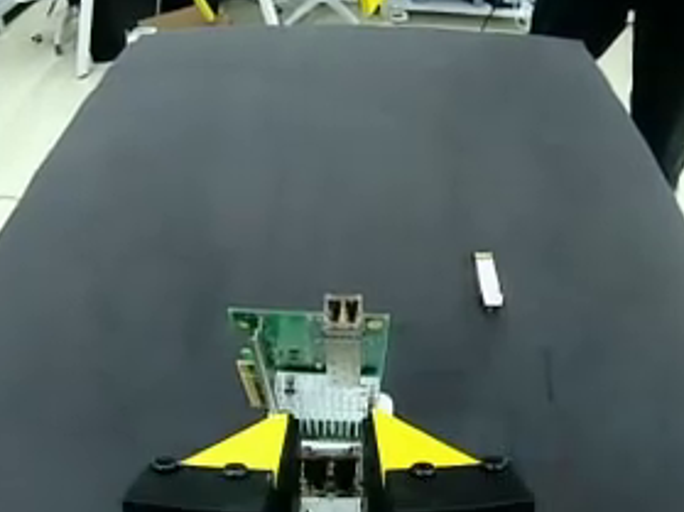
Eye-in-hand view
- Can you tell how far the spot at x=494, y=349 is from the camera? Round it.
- Maybe 35 cm.
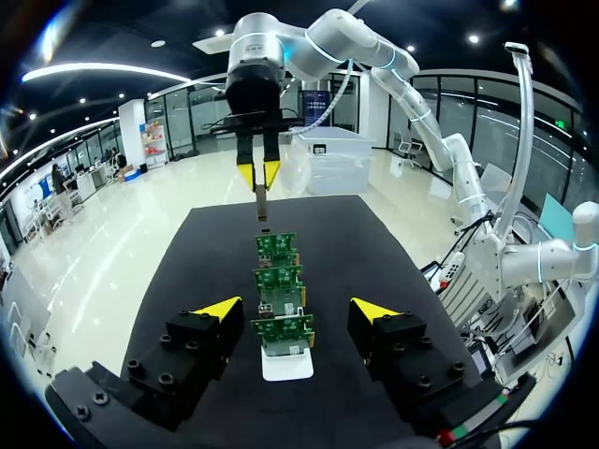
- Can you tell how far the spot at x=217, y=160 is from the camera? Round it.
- Maybe 448 cm.
